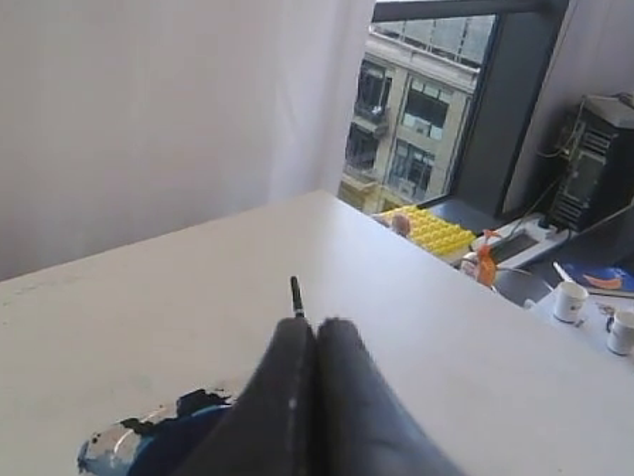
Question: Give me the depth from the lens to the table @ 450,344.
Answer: Roughly 80.7 cm

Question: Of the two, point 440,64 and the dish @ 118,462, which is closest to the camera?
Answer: The dish @ 118,462

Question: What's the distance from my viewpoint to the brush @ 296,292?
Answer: Roughly 83.3 cm

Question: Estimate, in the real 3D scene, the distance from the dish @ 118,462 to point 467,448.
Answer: Roughly 31.3 cm

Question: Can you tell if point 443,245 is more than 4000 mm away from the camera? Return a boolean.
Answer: False

